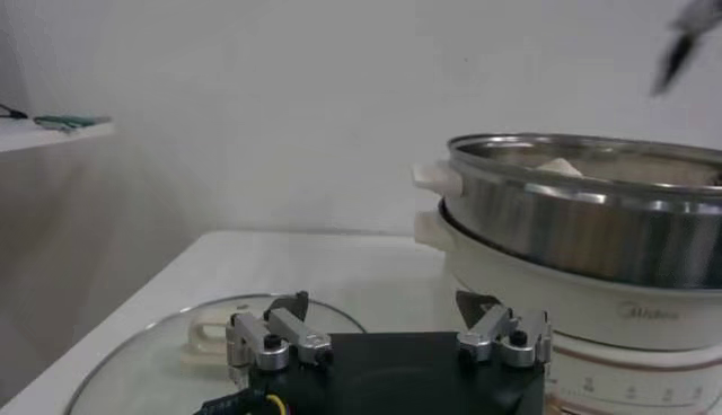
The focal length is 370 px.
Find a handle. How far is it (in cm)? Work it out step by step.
Pixel: (437, 177)
Edges: (413, 178), (461, 178)
Apparent size = 461 - 413 = 48 px
Real size: about 4.6 cm
Depth = focal length * real size / apparent size = 370 * 4.6 / 48 = 35.5 cm
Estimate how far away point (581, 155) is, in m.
0.472
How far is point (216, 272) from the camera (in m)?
0.567
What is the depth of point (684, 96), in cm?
62.5
